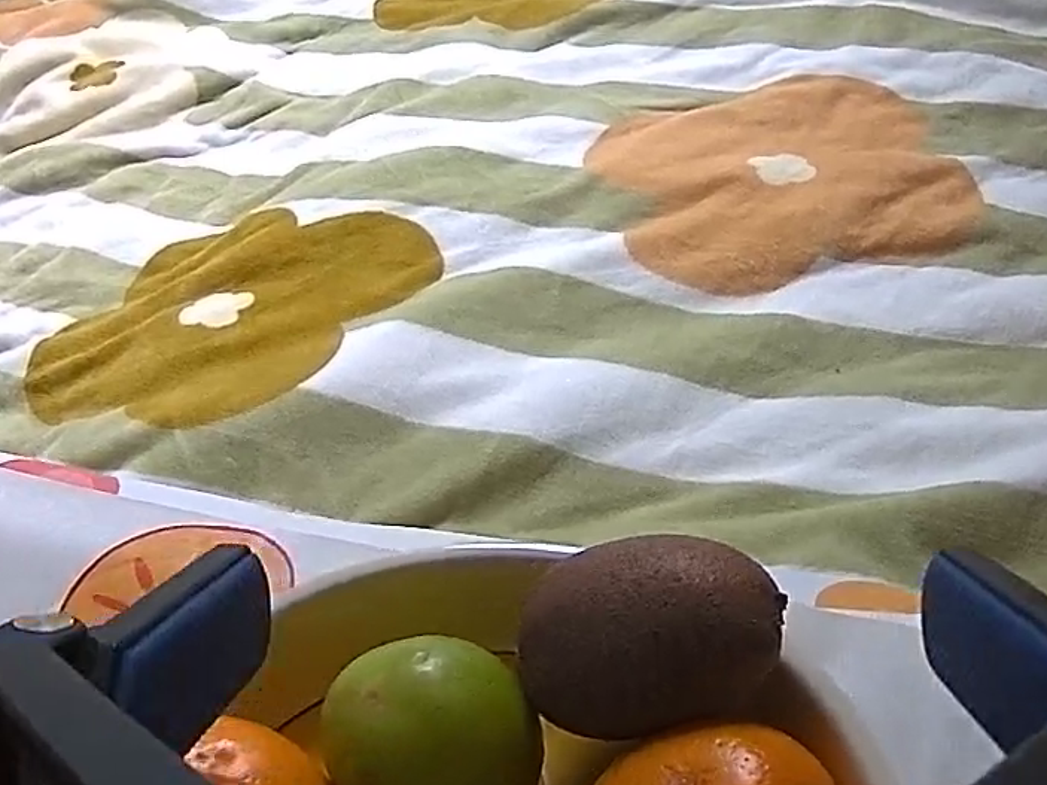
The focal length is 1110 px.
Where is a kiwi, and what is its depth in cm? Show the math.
Position in the image: (642, 633)
Opposite edges: (520, 636), (781, 636)
Apparent span = 781 - 520 = 261 px
Physical span: about 6.1 cm
Depth = focal length * physical span / apparent span = 1110 * 6.1 / 261 = 25.9 cm
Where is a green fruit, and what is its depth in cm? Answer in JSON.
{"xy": [426, 721], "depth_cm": 23.5}
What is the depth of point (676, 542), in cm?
25.7
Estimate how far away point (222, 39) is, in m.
1.105
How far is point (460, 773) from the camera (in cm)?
23.2
